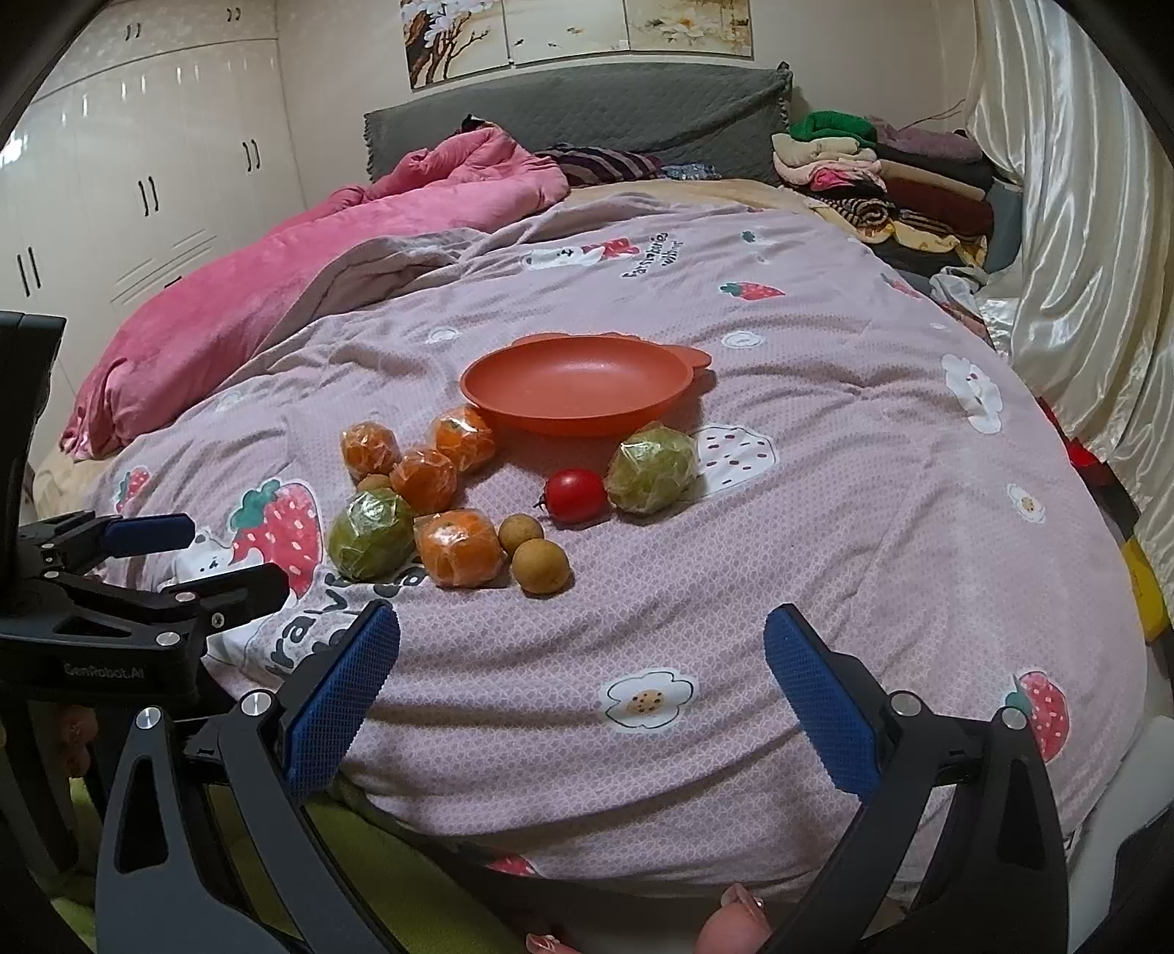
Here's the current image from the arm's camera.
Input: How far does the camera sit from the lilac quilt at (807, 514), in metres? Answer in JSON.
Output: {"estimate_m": 0.211}
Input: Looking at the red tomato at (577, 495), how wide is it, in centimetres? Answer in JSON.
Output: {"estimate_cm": 3.3}
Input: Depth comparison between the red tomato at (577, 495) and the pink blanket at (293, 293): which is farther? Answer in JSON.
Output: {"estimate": "pink blanket"}
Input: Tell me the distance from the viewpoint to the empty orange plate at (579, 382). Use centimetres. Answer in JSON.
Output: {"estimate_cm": 32.4}
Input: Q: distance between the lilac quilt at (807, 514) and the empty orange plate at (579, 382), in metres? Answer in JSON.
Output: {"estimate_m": 0.186}
